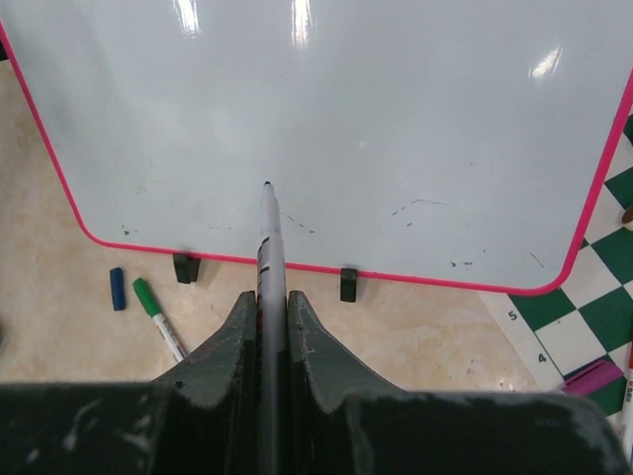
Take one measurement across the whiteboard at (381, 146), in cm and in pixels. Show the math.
Real span ≈ 40.7 cm
Edge pixels: (49, 146), (614, 146)
Apparent span = 614 - 49 = 565 px
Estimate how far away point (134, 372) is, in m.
0.406
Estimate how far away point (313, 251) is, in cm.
35.1
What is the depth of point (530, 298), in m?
0.336
